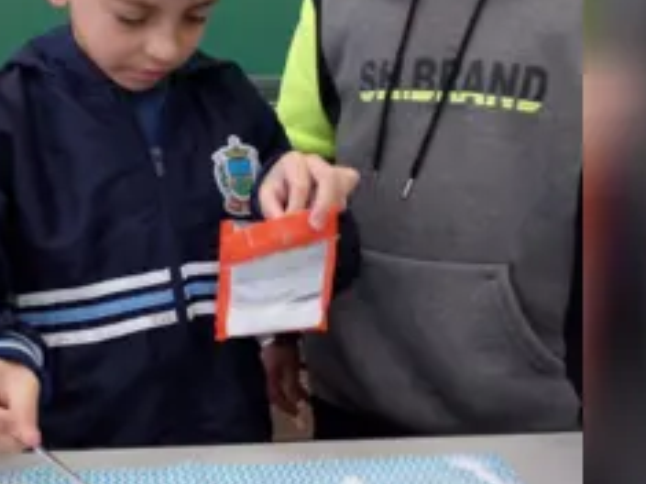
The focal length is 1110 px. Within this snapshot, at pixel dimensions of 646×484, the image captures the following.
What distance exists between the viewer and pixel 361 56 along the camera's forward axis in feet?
4.40

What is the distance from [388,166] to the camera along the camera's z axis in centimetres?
134

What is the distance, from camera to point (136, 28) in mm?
1088

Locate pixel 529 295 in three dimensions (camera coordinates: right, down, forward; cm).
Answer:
(23, 6, 130)

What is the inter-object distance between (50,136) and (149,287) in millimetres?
186

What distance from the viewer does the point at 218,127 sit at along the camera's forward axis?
1191 mm

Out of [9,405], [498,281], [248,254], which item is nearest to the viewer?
[9,405]

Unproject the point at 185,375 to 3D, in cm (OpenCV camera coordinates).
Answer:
(-14, 14, 115)

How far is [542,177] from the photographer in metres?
1.25

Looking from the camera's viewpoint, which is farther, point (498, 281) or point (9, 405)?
point (498, 281)

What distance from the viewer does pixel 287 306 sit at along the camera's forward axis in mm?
1048

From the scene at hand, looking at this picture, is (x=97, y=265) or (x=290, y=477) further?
(x=97, y=265)

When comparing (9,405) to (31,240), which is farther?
(31,240)

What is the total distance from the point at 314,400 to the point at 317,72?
16.1 inches

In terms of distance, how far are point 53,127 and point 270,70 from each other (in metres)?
0.94

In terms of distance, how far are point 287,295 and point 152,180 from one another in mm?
206

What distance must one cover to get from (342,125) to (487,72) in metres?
0.18

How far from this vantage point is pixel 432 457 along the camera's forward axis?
0.97m

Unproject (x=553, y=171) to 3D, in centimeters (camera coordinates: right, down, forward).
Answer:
(24, -7, 120)

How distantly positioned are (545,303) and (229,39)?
949 mm

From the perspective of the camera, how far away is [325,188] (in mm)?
1082

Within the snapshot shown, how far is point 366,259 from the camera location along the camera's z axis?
136 cm

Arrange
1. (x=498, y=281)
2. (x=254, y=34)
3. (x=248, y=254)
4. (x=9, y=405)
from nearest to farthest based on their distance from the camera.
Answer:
(x=9, y=405) → (x=248, y=254) → (x=498, y=281) → (x=254, y=34)
